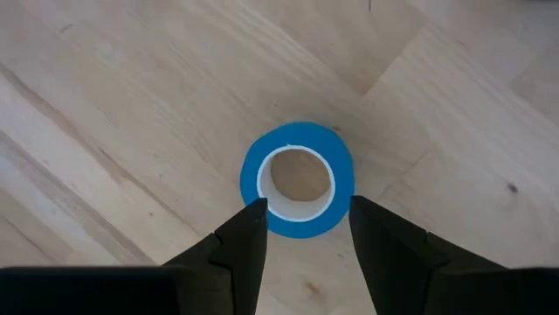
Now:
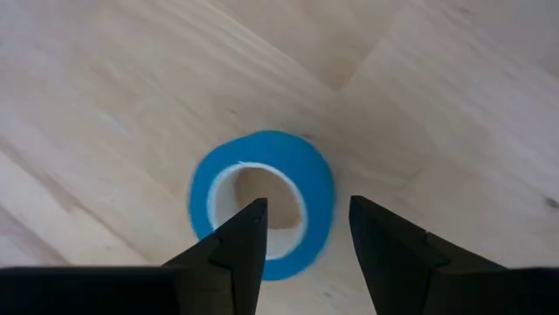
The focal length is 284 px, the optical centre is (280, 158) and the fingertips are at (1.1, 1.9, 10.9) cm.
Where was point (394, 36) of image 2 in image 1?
[407, 55]
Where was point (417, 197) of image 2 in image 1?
[416, 179]
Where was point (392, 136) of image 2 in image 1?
[401, 133]
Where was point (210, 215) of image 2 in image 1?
[257, 186]
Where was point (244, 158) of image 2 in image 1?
[290, 142]
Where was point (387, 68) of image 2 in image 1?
[400, 80]
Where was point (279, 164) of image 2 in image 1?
[316, 148]
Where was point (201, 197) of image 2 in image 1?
[253, 171]
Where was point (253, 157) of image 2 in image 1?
[297, 141]
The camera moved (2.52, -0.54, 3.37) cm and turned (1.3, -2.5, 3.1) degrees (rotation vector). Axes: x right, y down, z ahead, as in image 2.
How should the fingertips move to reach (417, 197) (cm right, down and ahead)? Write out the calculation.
Match in image 1: (416, 179)
Lens distortion: small
With the camera's turn undone = (416, 179) rotated by (-1.3, 2.5, -3.1) degrees = (433, 178)
Parallax in y = 178 − 197 = -19 px
Pixels from centre = 178 − 158 = 20 px
Depth = (focal length × move down − pixels from centre × move ahead) / parallax = (284 × (-0.54) − 20 × 3.37) / (-19) = (-153.36 − 67.4) / (-19) = -220.76 / (-19) = 11.6 cm
Right of the camera = (x − centre x) × depth / focal length = (417 − 280) × 11.6 / 284 = 5.6 cm
Down from the camera = (y − centre y) × depth / focal length = (197 − 158) × 11.6 / 284 = 1.6 cm
From the fingertips = (right, down, depth) − fingertips = (5.6, 1.6, 11.6) − (1.1, 1.9, 10.9) = (4.5, -0.3, 0.7) cm
Between the fingers? maybe
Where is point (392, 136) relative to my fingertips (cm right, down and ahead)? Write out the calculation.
Match in image 1: (401, 133)
Lens distortion: small
With the camera's turn undone = (401, 133) rotated by (-1.3, 2.5, -3.1) degrees = (414, 132)
Parallax in x = 414 − 392 = 22 px
Pixels from centre = 414 − 280 = 134 px
Depth = (focal length × move right − pixels from centre × move ahead) / parallax = (284 × 2.52 − 134 × 3.37) / 22 = (715.68 − 451.58) / 22 = 264.1 / 22 = 12.0 cm
Right of the camera = (x − centre x) × depth / focal length = (392 − 280) × 12.0 / 284 = 4.7 cm
Down from the camera = (y − centre y) × depth / focal length = (136 − 158) × 12.0 / 284 = -0.9 cm
From the fingertips = (right, down, depth) − fingertips = (4.7, -0.9, 12.0) − (1.1, 1.9, 10.9) = (3.6, -2.8, 1.1) cm
Between the fingers? no
